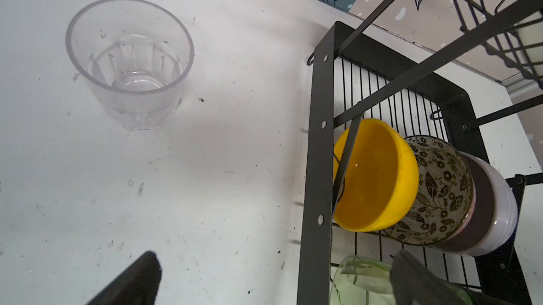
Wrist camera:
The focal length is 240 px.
- closer object to fingertips the mint flowered plate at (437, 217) vs the yellow bowl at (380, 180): The yellow bowl.
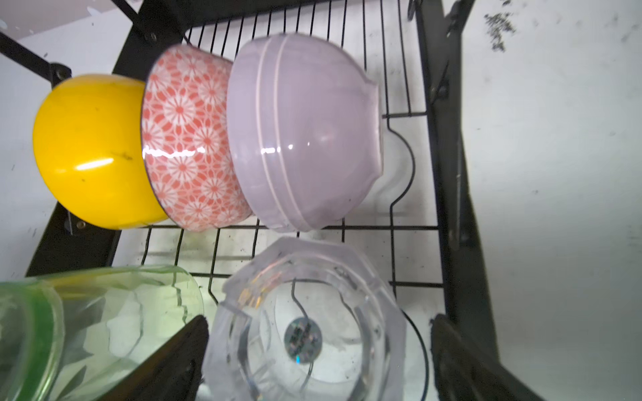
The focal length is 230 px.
- closer object to fingertips the lilac bowl at (304, 134) vs the yellow bowl at (88, 151): The lilac bowl.
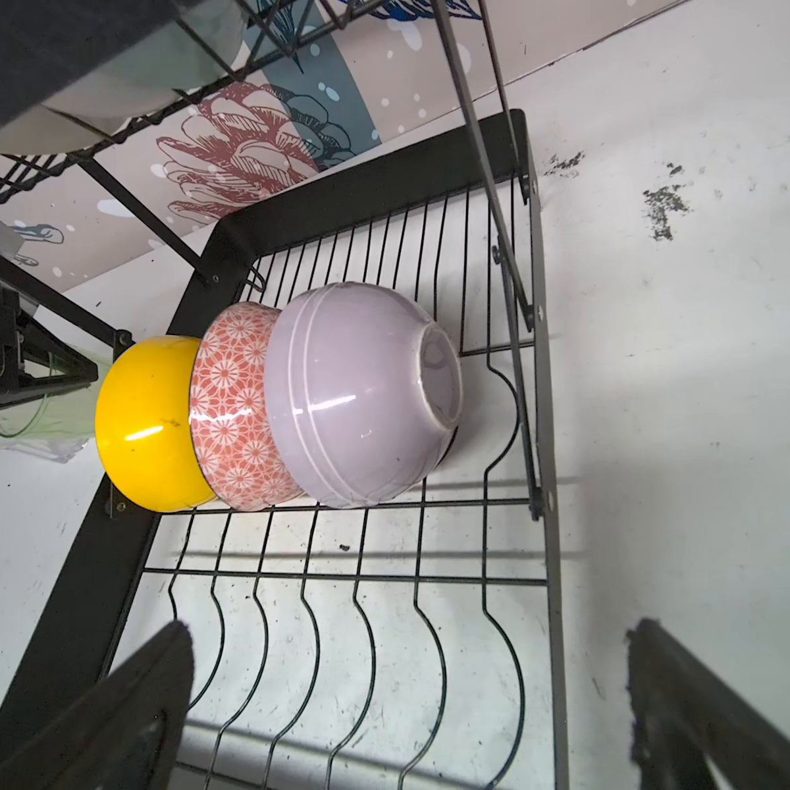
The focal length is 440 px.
- closer object to fingertips the lilac bowl at (362, 374) vs the pink-patterned bowl at (239, 459): The lilac bowl.
